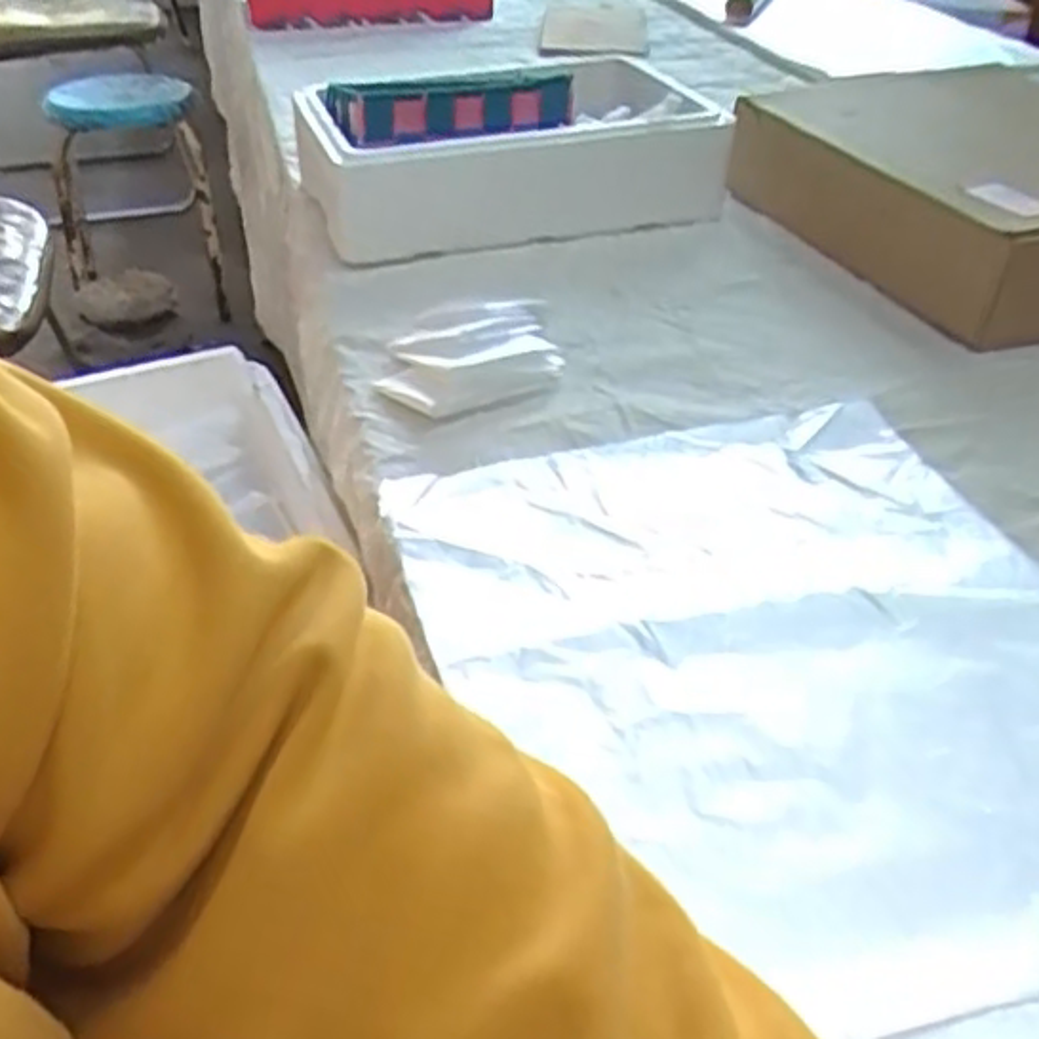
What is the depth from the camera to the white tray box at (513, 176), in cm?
93.0
